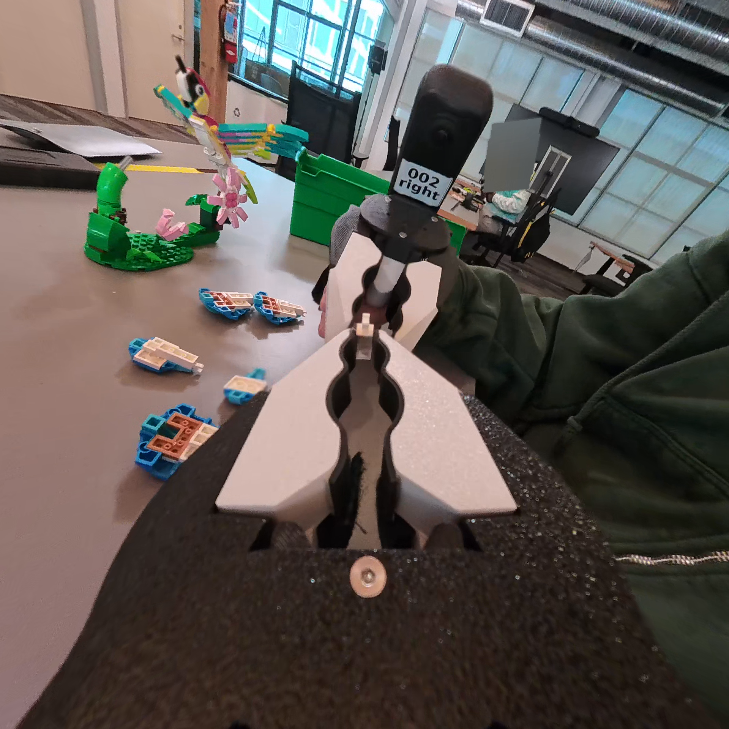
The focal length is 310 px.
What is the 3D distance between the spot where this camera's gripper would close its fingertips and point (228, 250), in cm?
30.7

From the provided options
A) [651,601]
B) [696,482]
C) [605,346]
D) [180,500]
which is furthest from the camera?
[605,346]

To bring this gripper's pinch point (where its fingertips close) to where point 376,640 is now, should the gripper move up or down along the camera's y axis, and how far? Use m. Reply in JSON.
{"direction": "down", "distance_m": 0.054}

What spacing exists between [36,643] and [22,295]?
22.1 centimetres

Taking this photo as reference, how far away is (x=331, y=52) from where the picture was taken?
15.383 ft

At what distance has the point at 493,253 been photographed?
3934 millimetres

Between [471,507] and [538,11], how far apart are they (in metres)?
6.86

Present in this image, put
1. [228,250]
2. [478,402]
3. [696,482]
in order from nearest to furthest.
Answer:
[478,402] → [696,482] → [228,250]

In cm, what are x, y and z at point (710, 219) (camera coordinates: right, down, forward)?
(554.2, -232.2, 490.4)

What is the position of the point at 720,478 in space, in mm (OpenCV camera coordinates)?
(240, 77, 206)

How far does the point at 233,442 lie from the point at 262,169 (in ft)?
2.97

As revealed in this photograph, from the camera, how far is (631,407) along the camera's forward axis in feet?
0.87

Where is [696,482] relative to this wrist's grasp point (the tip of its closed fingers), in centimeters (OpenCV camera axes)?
(23.5, 9.9, 6.4)

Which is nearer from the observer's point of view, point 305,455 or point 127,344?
point 305,455

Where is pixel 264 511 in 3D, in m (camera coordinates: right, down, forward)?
(-0.021, 0.030, 0.063)

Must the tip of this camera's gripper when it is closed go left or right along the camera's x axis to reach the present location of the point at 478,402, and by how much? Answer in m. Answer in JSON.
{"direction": "right", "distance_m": 0.034}

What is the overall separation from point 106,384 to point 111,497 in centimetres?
7.5

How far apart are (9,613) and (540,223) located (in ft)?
12.17

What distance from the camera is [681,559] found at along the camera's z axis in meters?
0.20

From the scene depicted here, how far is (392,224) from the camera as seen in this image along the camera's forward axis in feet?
0.73

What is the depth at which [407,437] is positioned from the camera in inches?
3.15

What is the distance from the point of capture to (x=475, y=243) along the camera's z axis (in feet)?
10.95

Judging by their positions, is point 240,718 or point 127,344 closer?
point 240,718

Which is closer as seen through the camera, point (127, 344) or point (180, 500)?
point (180, 500)

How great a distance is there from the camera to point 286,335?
0.28 m

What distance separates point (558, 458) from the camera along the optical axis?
31.3cm

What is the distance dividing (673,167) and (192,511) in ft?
24.98
